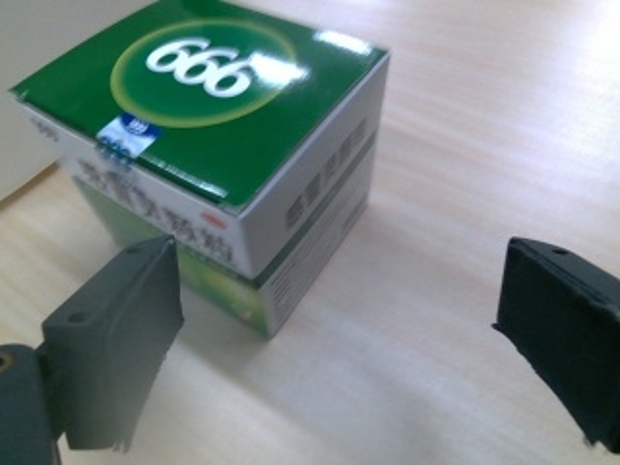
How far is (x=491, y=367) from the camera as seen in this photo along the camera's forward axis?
5.78 inches

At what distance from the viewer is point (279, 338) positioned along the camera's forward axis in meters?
0.153

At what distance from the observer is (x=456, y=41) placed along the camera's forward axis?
26.4 cm

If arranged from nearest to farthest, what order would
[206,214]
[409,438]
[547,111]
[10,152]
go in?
[206,214], [409,438], [10,152], [547,111]

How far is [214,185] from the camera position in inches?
3.83

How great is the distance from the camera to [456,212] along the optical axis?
0.615 ft

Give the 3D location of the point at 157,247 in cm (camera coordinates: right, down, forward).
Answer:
(-3.5, 0.3, 9.5)

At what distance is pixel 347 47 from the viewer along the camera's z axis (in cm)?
12.7

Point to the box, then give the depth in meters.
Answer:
(216,146), 0.104 meters

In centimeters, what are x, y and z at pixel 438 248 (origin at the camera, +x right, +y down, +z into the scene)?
(5.3, 0.7, 17.6)

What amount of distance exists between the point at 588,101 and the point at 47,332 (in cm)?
26.7

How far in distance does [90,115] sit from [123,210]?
3.4cm

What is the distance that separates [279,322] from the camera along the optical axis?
15.1 centimetres

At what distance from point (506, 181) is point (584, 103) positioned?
0.078m

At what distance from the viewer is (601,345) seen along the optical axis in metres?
0.071

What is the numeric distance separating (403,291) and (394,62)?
0.154 metres

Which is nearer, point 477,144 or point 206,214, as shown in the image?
point 206,214

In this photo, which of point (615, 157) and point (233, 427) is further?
point (615, 157)
